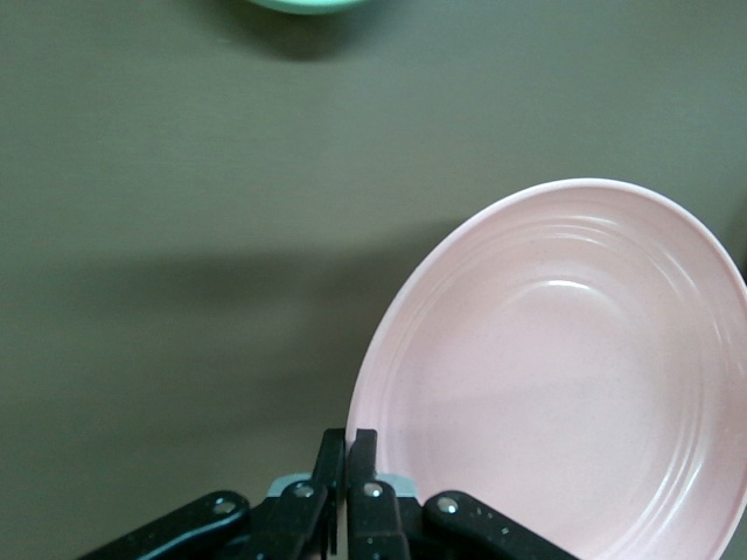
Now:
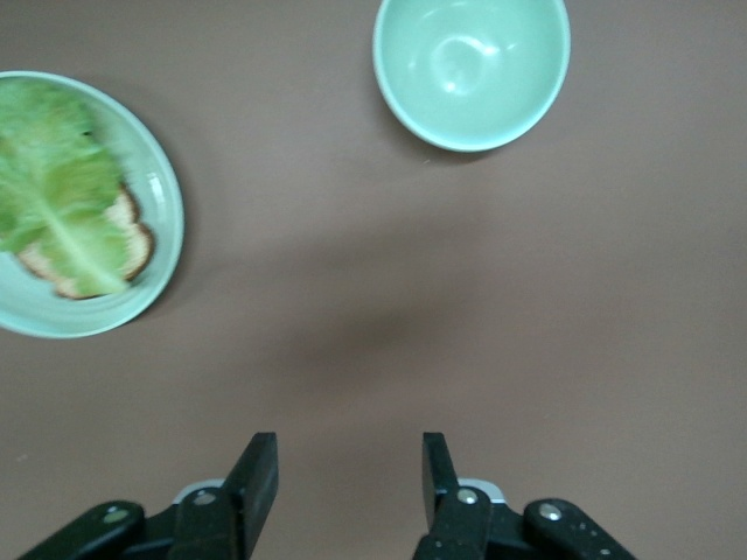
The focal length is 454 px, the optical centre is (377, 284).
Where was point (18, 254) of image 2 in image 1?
out of view
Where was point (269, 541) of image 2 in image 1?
out of view
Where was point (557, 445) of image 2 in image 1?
hidden
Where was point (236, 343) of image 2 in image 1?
out of view
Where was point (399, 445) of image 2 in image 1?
[127, 500]
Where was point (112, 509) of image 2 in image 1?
on the gripper
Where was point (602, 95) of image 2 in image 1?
[501, 21]
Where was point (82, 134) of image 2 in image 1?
out of view
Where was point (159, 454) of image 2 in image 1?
out of view
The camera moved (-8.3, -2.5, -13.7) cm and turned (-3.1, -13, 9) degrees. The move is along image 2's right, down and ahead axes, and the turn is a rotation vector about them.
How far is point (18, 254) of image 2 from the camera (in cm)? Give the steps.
Match in image 1: out of view, so can't triangulate
Depth by eye: about 35.1 cm
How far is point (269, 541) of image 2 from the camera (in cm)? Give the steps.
Match in image 1: out of view, so can't triangulate
Depth by eye: about 44.0 cm
